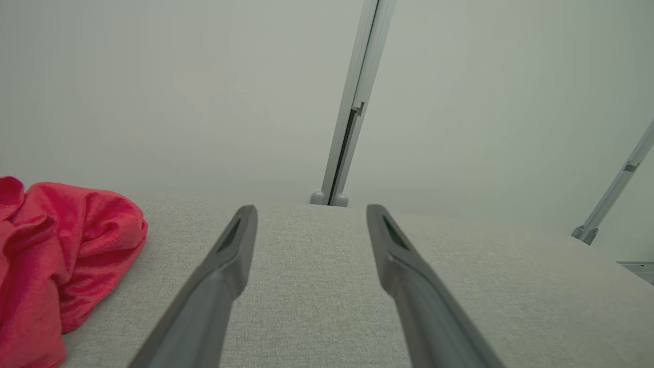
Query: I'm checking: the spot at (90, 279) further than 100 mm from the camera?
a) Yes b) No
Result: a
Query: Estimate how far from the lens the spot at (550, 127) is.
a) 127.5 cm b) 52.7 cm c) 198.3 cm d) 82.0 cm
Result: d
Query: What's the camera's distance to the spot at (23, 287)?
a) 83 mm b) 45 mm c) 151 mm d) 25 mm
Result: c
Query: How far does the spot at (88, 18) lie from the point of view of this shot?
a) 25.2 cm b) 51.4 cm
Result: b
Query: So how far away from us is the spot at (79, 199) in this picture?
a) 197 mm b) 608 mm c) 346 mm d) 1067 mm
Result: a
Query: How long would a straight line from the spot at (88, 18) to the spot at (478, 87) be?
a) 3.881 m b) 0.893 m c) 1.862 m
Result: b
